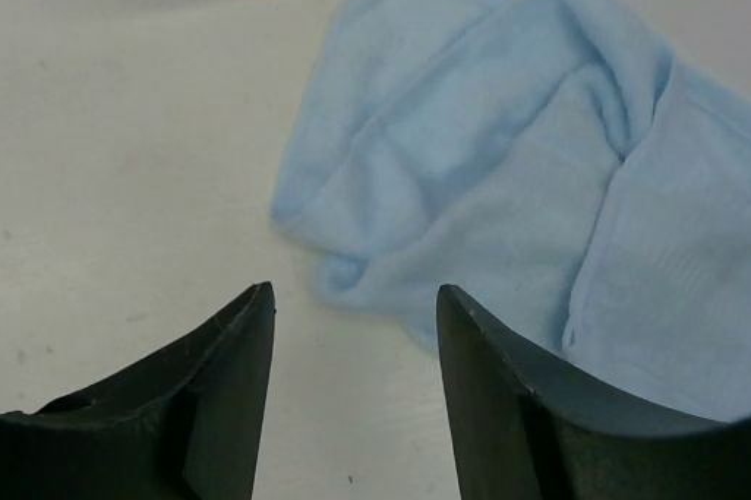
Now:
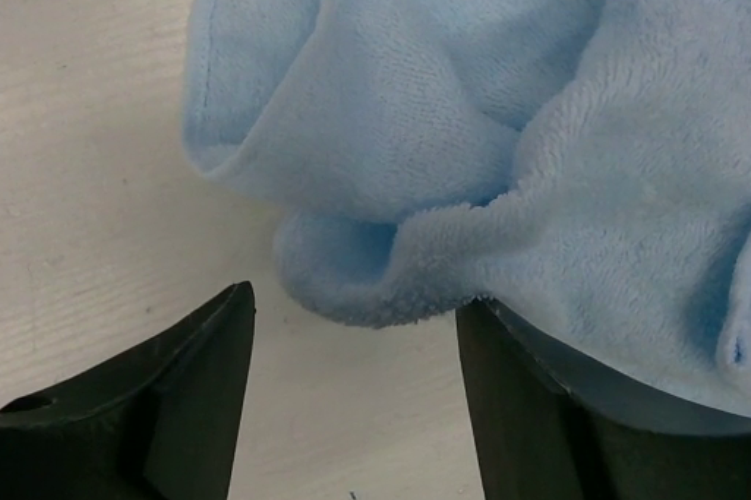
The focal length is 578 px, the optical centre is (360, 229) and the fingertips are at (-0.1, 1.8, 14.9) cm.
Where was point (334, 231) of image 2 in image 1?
[341, 265]
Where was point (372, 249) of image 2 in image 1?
[356, 273]
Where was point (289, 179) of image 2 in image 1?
[322, 234]
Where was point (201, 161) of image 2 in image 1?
[278, 222]
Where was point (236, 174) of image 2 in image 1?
[295, 229]
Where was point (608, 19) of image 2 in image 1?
[502, 164]
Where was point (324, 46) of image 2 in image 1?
[349, 168]
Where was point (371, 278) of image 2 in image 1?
[351, 288]
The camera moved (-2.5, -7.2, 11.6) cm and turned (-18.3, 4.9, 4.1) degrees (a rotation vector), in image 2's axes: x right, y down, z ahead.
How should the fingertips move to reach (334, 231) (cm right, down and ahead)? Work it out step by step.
Same point in image 1: (341, 265)
Lens distortion: small
Without the rotation = (341, 265) rotated by (18.3, -4.9, -4.1) degrees = (285, 80)
Shift in y = 80 - 231 = -151 px
Pixels from centre = 80 - 229 = -149 px
Depth = (focal length · move down - pixels from centre · move ahead) / shift = (578 · (-7.2) - (-149) · 11.6) / (-151) = (-4161.6 - (-1728.4)) / (-151) = -2433.2 / (-151) = 16.1 cm
Right of the camera = (x - centre x) · depth / focal length = (334 - 360) · 16.1 / 578 = -0.7 cm
Down from the camera = (y - centre y) · depth / focal length = (231 - 229) · 16.1 / 578 = 0.1 cm
From the fingertips = (right, down, depth) - fingertips = (-0.7, 0.1, 16.1) - (-0.1, 1.8, 14.9) = (-0.6, -1.7, 1.2) cm
Between the fingers? no
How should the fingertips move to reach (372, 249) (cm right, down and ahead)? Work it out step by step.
Same point in image 1: (356, 273)
Lens distortion: small
Without the rotation = (356, 273) rotated by (18.3, -4.9, -4.1) degrees = (302, 87)
Shift in y = 87 - 249 = -162 px
Pixels from centre = 87 - 229 = -142 px
Depth = (focal length · move down - pixels from centre · move ahead) / shift = (578 · (-7.2) - (-142) · 11.6) / (-162) = (-4161.6 - (-1647.2)) / (-162) = -2514.4 / (-162) = 15.5 cm
Right of the camera = (x - centre x) · depth / focal length = (372 - 360) · 15.5 / 578 = 0.3 cm
Down from the camera = (y - centre y) · depth / focal length = (249 - 229) · 15.5 / 578 = 0.5 cm
From the fingertips = (right, down, depth) - fingertips = (0.3, 0.5, 15.5) - (-0.1, 1.8, 14.9) = (0.4, -1.3, 0.6) cm
Between the fingers? maybe
